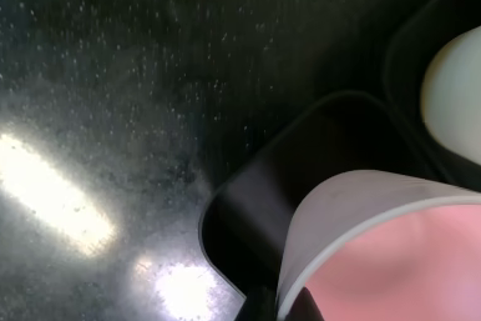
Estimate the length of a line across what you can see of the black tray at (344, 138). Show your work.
True size: about 11.3 cm
Edges: (205, 256), (397, 126)
Apparent size = sqrt((397 - 205)^2 + (256 - 126)^2) = 232 px
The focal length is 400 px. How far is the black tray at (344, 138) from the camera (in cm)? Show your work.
Distance from the camera = focal length * true size / apparent size = 400 * 11.3 / 232 = 19.5 cm
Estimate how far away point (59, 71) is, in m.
0.170
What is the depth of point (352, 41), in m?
0.190
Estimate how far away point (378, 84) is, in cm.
19.5
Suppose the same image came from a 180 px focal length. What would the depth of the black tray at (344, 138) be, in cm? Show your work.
Distance from the camera = focal length * true size / apparent size = 180 * 11.3 / 232 = 8.8 cm
